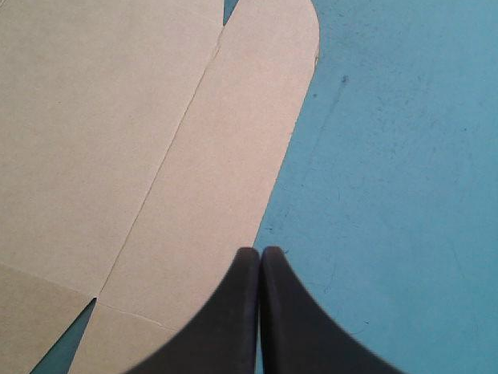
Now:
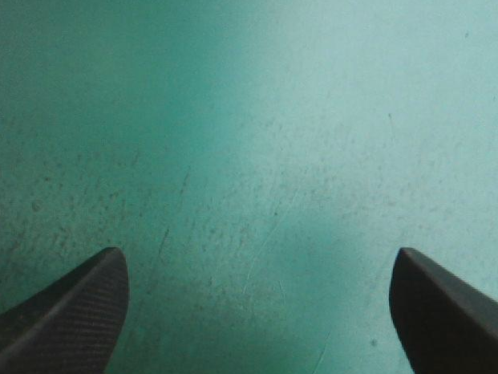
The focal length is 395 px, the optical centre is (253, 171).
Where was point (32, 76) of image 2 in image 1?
out of view
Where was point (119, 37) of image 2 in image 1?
out of view
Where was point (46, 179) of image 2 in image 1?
out of view
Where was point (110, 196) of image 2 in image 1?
out of view
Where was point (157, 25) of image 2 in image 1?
out of view
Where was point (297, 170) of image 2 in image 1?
out of view
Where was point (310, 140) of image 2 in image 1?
out of view
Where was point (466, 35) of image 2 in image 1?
out of view
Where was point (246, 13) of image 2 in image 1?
out of view
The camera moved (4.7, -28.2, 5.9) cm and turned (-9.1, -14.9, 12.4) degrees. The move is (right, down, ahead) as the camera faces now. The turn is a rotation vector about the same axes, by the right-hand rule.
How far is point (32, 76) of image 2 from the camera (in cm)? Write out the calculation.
Match in image 1: out of view, so can't triangulate
Depth by eye ≈ 35.5 cm
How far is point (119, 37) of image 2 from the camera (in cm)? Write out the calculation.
Match in image 1: out of view, so can't triangulate
Depth by eye ≈ 35.2 cm
